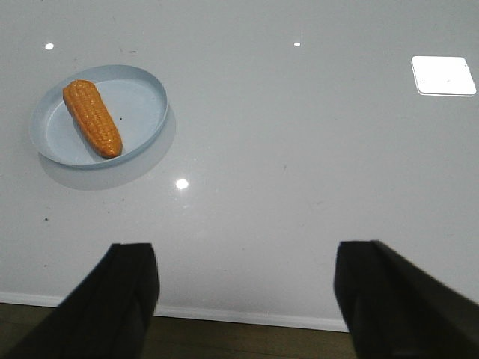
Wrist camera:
Does a 360 mm opening suffice to grasp the plate across its width? Yep.
Can you estimate how wide the corn actually is? Answer in millimeters. Answer in a sentence. In reality, the corn is 39 mm wide.
the depth at the plate? Answer in millimeters. Answer in a sentence. Along the camera's viewing axis, the plate is 537 mm out.
please estimate depth for the corn
Answer in millimeters. Answer in a sentence. Relative to the camera, the corn sits at a depth of 481 mm.
